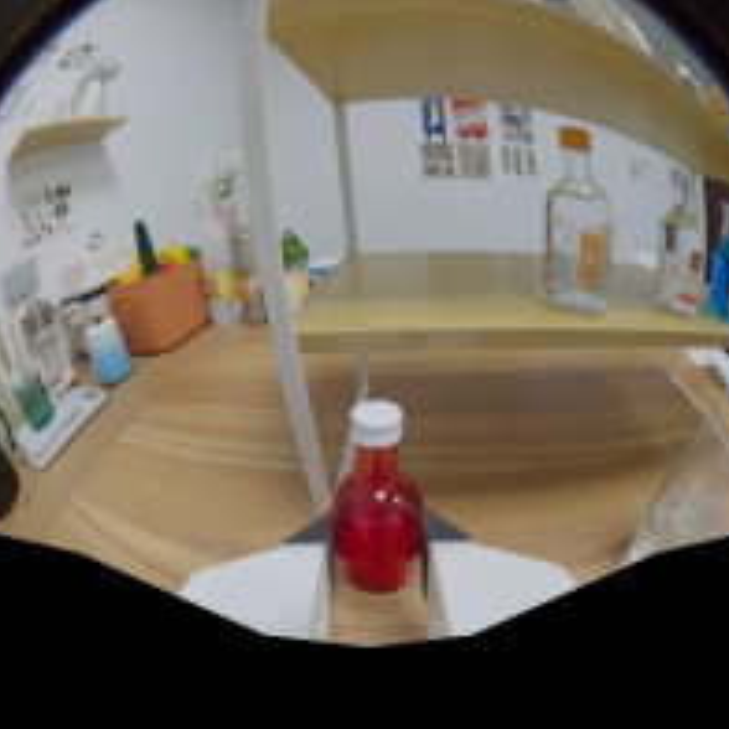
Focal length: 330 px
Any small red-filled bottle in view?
Yes
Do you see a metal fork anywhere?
No
